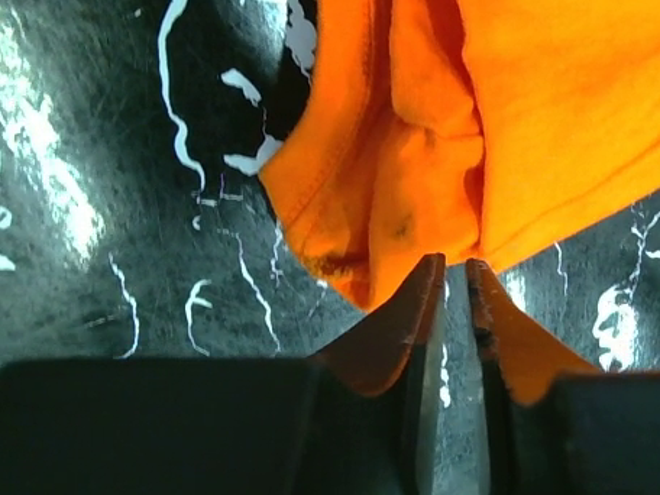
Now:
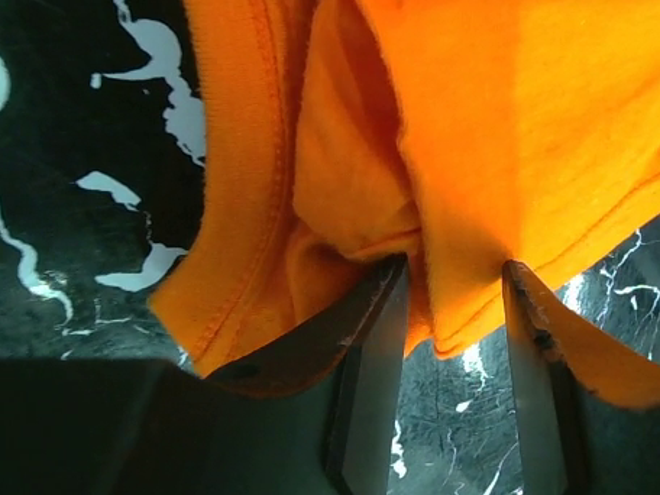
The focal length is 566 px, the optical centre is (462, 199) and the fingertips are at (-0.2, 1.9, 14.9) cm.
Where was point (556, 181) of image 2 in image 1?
[590, 118]
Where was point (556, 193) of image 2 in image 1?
[590, 129]
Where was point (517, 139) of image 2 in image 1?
[557, 75]
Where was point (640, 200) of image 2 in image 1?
out of view
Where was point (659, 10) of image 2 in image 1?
out of view
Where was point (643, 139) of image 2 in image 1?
out of view
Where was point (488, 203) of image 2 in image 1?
[535, 126]
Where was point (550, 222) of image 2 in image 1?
[584, 156]
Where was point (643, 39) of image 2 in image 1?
out of view
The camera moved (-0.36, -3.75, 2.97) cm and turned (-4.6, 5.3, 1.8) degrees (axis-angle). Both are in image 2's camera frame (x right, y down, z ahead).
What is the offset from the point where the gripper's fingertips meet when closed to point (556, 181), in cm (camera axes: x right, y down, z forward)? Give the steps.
Match in image 1: (590, 118)
Lens distortion: small
With the camera's turn undone = (590, 118) rotated by (4.6, -5.3, -1.8) degrees = (534, 70)
Parallax in y = 70 - 181 = -111 px
Pixels from centre = 70 - 199 = -129 px
Depth = (focal length * move down - pixels from centre * move ahead) / parallax = (566 * (-3.75) - (-129) * 2.97) / (-111) = (-2122.5 - (-383.13)) / (-111) = -1739.37 / (-111) = 15.7 cm
Right of the camera = (x - centre x) * depth / focal length = (556 - 462) * 15.7 / 566 = 2.6 cm
Down from the camera = (y - centre y) * depth / focal length = (181 - 199) * 15.7 / 566 = -0.5 cm
Offset = (right, down, depth) - fingertips = (2.6, -0.5, 15.7) - (-0.2, 1.9, 14.9) = (2.8, -2.4, 0.8) cm
If I closed now, would that point be between the fingertips? no
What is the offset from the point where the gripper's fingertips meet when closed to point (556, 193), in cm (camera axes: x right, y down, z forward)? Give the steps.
Match in image 1: (590, 129)
Lens distortion: small
With the camera's turn undone = (590, 129) rotated by (4.6, -5.3, -1.8) degrees = (534, 81)
Parallax in y = 81 - 193 = -112 px
Pixels from centre = 81 - 199 = -118 px
Depth = (focal length * move down - pixels from centre * move ahead) / parallax = (566 * (-3.75) - (-118) * 2.97) / (-112) = (-2122.5 - (-350.46)) / (-112) = -1772.04 / (-112) = 15.8 cm
Right of the camera = (x - centre x) * depth / focal length = (556 - 462) * 15.8 / 566 = 2.6 cm
Down from the camera = (y - centre y) * depth / focal length = (193 - 199) * 15.8 / 566 = -0.2 cm
Offset = (right, down, depth) - fingertips = (2.6, -0.2, 15.8) - (-0.2, 1.9, 14.9) = (2.8, -2.1, 0.9) cm
If I closed now, would that point be between the fingertips? no
